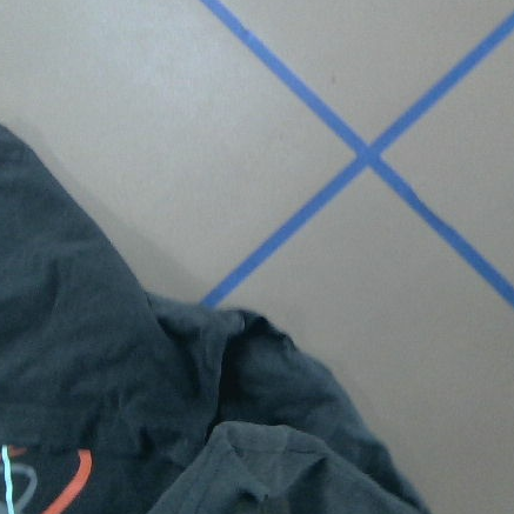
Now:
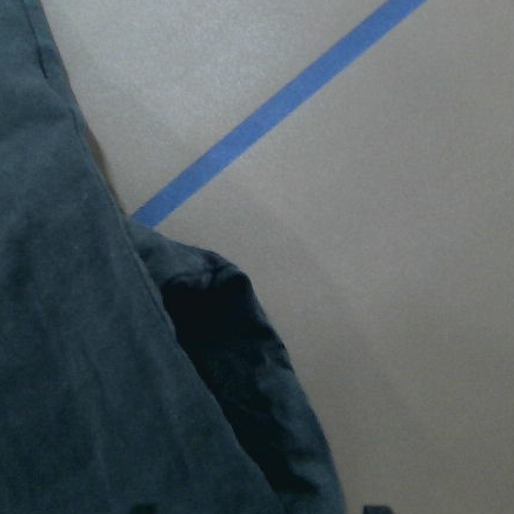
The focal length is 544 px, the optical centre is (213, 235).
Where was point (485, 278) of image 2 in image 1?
[376, 347]
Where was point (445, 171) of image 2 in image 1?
[355, 288]
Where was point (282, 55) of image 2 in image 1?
[266, 221]
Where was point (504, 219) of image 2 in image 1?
[385, 315]
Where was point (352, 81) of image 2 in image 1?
[304, 237]
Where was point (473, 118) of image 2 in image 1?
[369, 259]
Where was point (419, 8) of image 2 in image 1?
[340, 195]
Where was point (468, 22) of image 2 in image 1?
[366, 204]
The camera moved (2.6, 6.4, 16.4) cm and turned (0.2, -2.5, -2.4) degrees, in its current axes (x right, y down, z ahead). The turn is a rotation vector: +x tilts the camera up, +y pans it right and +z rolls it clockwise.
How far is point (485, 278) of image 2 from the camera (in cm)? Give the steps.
Match in image 1: (376, 347)
Lens distortion: small
Corrected for the turn = (376, 347) rotated by (-0.2, 2.5, 2.4) degrees = (397, 358)
Shift in x = 397 − 485 = -88 px
Pixels from centre = 397 − 213 = 184 px
Depth = (focal length × move right − pixels from centre × move ahead) ÷ shift = (544 × 2.6 − 184 × 16.4) ÷ (-88) = (1414.4 − 3017.6) ÷ (-88) = -1603.2 ÷ (-88) = 18.2 cm
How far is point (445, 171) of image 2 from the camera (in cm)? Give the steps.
Match in image 1: (355, 288)
Lens distortion: small
Corrected for the turn = (355, 288) rotated by (-0.2, 2.5, 2.4) degrees = (378, 297)
Shift in y = 297 − 171 = 126 px
Pixels from centre = 297 − 235 = 62 px
Depth = (focal length × move down − pixels from centre × move ahead) ÷ shift = (544 × 6.4 − 62 × 16.4) ÷ 126 = (3481.6 − 1016.8) ÷ 126 = 2464.8 ÷ 126 = 19.6 cm
